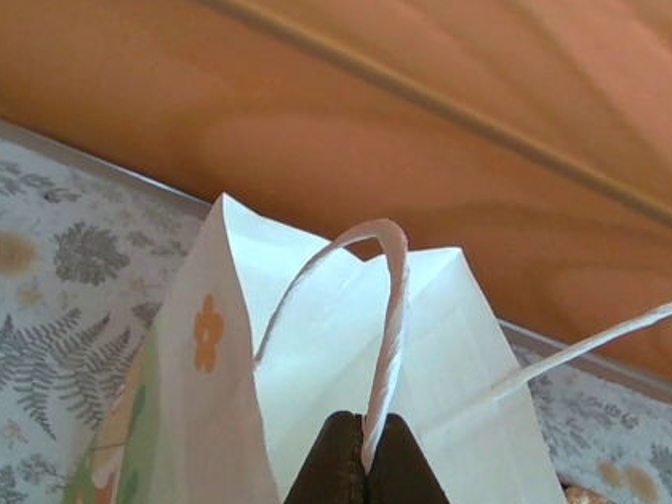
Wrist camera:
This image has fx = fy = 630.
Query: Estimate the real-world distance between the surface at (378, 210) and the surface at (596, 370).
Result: Just about 0.315 m.
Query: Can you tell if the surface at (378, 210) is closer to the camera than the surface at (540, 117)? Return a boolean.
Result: false
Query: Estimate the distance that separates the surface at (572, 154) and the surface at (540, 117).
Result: Roughly 0.052 m.
